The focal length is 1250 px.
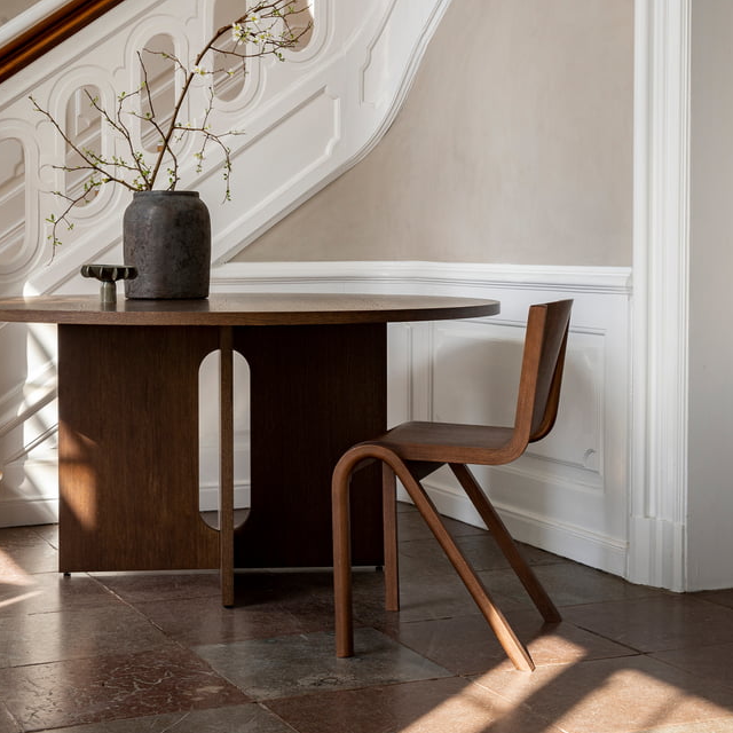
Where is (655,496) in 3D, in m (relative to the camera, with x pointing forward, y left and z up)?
(3.48, -0.81, -0.36)

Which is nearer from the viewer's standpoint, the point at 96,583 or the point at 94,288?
the point at 96,583

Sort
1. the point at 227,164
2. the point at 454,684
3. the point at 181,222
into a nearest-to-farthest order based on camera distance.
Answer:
the point at 454,684 < the point at 181,222 < the point at 227,164

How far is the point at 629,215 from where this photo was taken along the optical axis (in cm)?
354

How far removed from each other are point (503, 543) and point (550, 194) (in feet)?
4.23

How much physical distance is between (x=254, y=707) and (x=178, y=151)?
8.10 feet

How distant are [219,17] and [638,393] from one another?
413cm

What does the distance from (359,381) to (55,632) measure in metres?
1.09

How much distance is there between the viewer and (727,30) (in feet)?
10.9

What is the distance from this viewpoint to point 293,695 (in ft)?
8.42

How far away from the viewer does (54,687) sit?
2631mm

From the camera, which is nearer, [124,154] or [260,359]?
[260,359]

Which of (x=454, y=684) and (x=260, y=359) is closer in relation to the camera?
(x=454, y=684)

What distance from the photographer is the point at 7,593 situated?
3415mm

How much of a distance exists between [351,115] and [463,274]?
783mm

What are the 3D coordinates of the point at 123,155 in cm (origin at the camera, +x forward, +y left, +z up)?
(441, 86, 74)

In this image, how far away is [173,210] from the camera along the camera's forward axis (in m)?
3.37

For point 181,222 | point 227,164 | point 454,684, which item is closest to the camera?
point 454,684

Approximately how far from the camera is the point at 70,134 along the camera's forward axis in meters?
6.03

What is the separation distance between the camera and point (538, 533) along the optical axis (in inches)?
156

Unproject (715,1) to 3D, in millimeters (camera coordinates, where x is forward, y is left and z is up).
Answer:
(3309, -928, 971)

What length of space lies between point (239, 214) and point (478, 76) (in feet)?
3.23

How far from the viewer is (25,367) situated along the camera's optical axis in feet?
14.2
